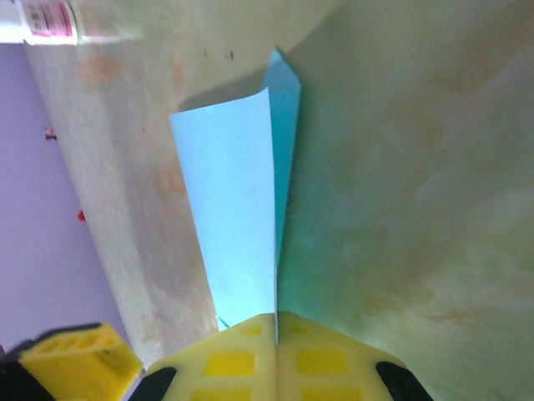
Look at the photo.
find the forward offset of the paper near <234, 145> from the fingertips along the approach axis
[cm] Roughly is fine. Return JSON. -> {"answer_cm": 4}
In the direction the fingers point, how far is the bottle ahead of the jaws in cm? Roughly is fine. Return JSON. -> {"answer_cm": 19}
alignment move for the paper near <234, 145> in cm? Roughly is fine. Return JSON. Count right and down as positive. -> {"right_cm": -1, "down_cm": -4}
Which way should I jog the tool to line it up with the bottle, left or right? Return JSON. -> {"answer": "left"}
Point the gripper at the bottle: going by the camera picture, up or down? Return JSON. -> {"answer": "up"}
